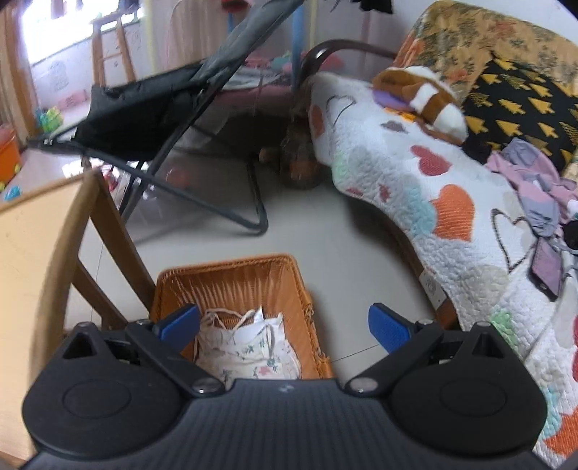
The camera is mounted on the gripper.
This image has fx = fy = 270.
Q: What's the z-distance of the white heart-print quilt at pixel x=415, y=181 from the camera?
A: 0.453 meters
Q: How much farther off is pixel x=120, y=175 than the orange wicker basket at pixel x=289, y=286?
A: 0.514 meters
Q: What depth would a depth sensor at the camera report for the white floral garment at pixel x=249, y=349?
A: 0.573 meters
Q: Give me the range from the camera to pixel x=304, y=215.
A: 0.934 meters
Q: How far is the plush toy at pixel x=423, y=90 from where the picture was taken?
A: 0.574 meters
Q: How much distance separates the camera from pixel x=299, y=137?
A: 0.924 meters
